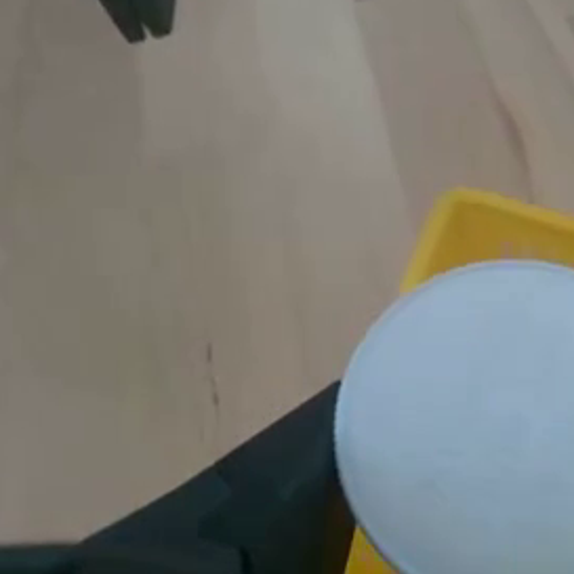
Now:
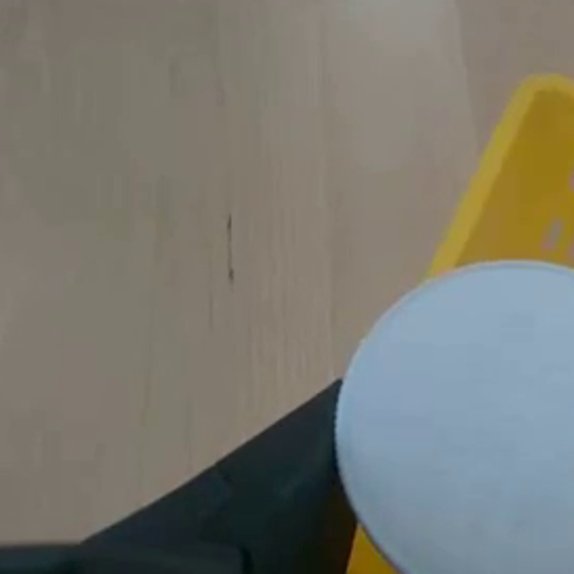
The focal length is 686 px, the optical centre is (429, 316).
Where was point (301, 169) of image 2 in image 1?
[268, 296]
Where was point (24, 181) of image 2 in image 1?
[27, 339]
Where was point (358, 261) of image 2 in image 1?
[326, 371]
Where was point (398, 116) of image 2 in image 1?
[347, 238]
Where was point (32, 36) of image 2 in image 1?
[22, 210]
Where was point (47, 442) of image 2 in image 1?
hidden
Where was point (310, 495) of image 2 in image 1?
on the gripper
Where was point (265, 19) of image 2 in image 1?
[223, 168]
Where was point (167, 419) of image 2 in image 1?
hidden
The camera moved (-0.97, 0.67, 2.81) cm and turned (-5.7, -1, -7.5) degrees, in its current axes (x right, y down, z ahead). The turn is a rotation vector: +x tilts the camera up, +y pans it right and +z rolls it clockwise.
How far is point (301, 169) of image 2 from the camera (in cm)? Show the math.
Match in image 1: (268, 296)
Lens distortion: small
Corrected for the turn = (268, 296) rotated by (5.7, 1, 7.5) degrees = (288, 207)
Parallax in y = 207 - 169 = 38 px
Pixels from centre = 207 - 316 = -109 px
Depth = (focal length · move down - pixels from centre · move ahead) / parallax = (686 · 0.67 - (-109) · 2.81) / 38 = (459.62 - (-306.29)) / 38 = 765.91 / 38 = 20.2 cm
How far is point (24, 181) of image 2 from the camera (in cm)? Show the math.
Match in image 1: (27, 339)
Lens distortion: small
Corrected for the turn = (27, 339) rotated by (5.7, 1, 7.5) degrees = (46, 219)
Parallax in y = 219 - 181 = 38 px
Pixels from centre = 219 - 316 = -97 px
Depth = (focal length · move down - pixels from centre · move ahead) / parallax = (686 · 0.67 - (-97) · 2.81) / 38 = (459.62 - (-272.57)) / 38 = 732.19 / 38 = 19.3 cm
